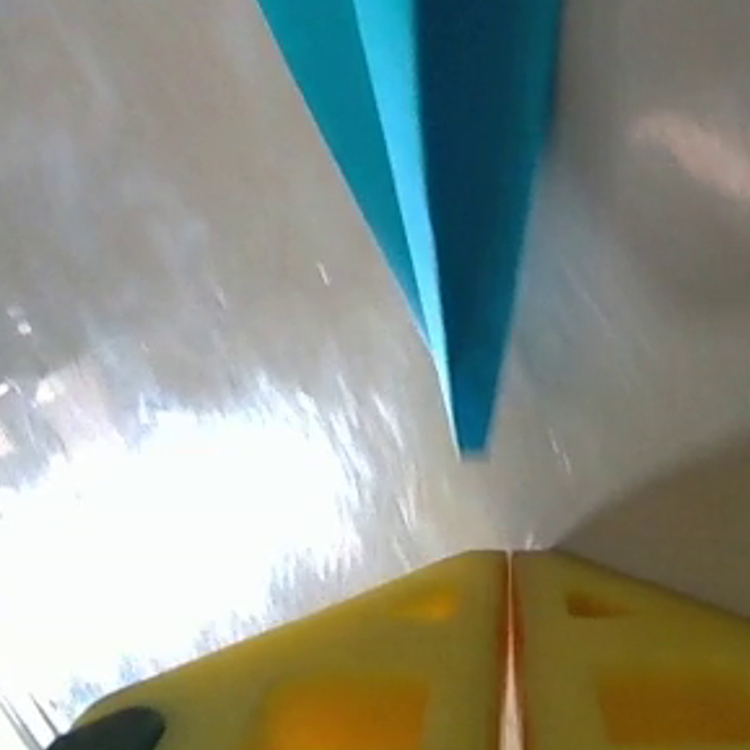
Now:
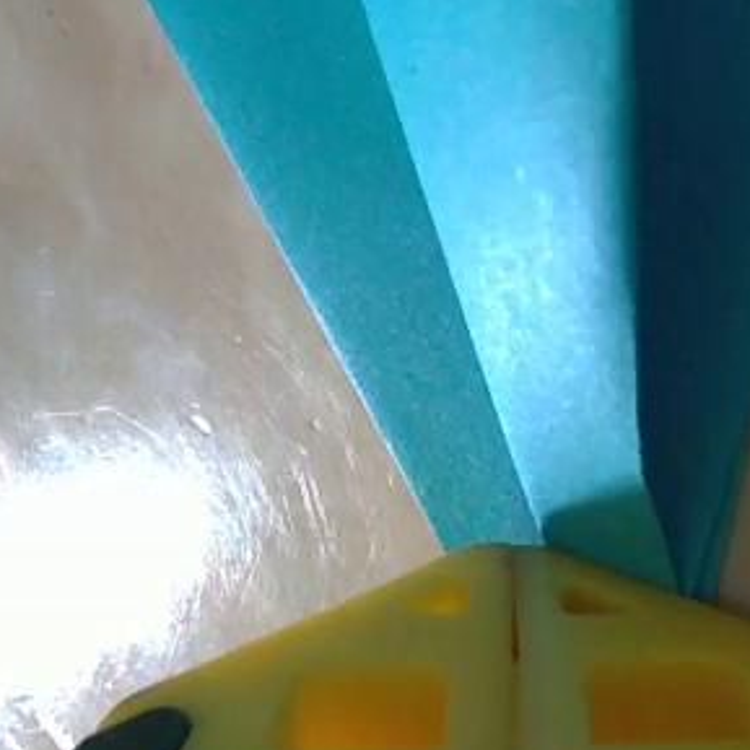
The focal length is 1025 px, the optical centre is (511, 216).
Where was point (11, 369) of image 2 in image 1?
[50, 271]
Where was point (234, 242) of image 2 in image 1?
[231, 82]
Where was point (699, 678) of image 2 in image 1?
on the gripper
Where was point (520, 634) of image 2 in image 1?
on the gripper
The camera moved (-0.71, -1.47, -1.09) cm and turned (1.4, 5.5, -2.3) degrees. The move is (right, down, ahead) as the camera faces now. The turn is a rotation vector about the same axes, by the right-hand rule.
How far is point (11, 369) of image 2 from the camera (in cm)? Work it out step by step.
Match in image 1: (50, 271)
Lens distortion: small
With the camera's turn undone = (50, 271) rotated by (-1.4, -5.5, 2.3) degrees = (-77, 278)
Parallax in y = 278 - 369 = -91 px
Pixels from centre = 278 - 216 = 62 px
Depth = (focal length × move down - pixels from centre × move ahead) / parallax = (1025 × (-1.47) - 62 × (-1.09)) / (-91) = (-1506.75 - (-67.58)) / (-91) = -1439.17 / (-91) = 15.8 cm
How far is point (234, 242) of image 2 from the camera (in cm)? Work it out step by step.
Match in image 1: (231, 82)
Lens distortion: small
With the camera's turn undone = (231, 82) rotated by (-1.4, -5.5, 2.3) degrees = (128, 90)
Parallax in y = 90 - 242 = -152 px
Pixels from centre = 90 - 216 = -126 px
Depth = (focal length × move down - pixels from centre × move ahead) / parallax = (1025 × (-1.47) - (-126) × (-1.09)) / (-152) = (-1506.75 - 137.34) / (-152) = -1644.09 / (-152) = 10.8 cm
